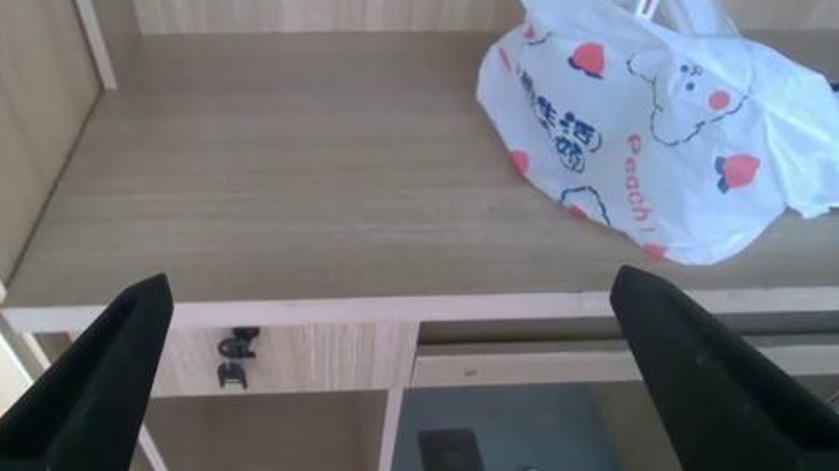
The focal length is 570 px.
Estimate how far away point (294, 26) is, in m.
0.697
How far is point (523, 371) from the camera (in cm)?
52.4
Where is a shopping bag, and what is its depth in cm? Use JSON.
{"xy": [665, 133], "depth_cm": 37.5}
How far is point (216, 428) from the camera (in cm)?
96.3
